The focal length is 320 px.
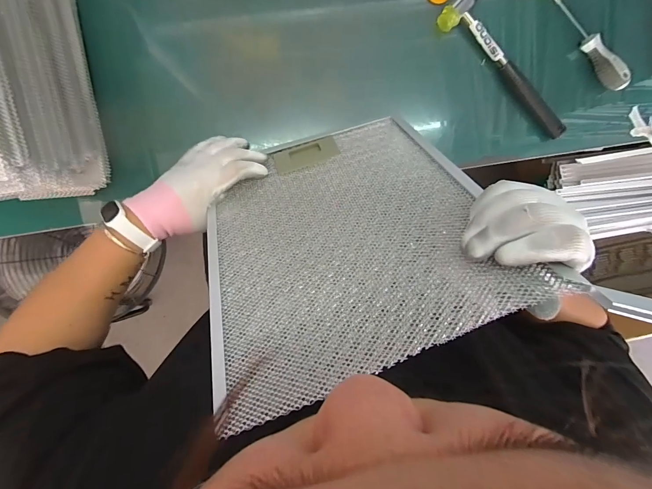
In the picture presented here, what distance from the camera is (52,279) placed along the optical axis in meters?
0.34

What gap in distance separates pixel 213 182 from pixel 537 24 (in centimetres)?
74.8

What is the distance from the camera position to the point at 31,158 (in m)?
0.32

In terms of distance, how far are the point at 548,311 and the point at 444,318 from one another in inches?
2.47

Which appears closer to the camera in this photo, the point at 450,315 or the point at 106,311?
the point at 450,315

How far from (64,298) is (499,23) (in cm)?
99.2

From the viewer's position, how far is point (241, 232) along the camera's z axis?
36.6 cm

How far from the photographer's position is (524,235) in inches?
8.63

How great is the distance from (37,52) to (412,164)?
0.42m

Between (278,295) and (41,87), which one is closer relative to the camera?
(278,295)

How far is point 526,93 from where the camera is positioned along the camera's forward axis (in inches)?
17.95

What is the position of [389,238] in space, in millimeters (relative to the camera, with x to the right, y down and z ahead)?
(62, -6, 308)

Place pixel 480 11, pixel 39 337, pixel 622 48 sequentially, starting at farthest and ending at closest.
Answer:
1. pixel 480 11
2. pixel 622 48
3. pixel 39 337

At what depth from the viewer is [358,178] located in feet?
1.24

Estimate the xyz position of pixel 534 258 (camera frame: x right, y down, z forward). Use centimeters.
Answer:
(14.1, 0.9, 21.6)

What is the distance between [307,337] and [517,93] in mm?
466

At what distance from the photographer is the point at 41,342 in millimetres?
319

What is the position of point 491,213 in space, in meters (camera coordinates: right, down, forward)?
(0.124, -0.023, 0.238)

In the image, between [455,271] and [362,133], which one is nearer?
[455,271]

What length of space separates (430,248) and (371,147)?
0.624 ft

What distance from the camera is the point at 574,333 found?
32.6 cm

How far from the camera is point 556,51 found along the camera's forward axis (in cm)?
63.2

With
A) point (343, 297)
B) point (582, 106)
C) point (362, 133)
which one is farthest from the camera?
point (582, 106)
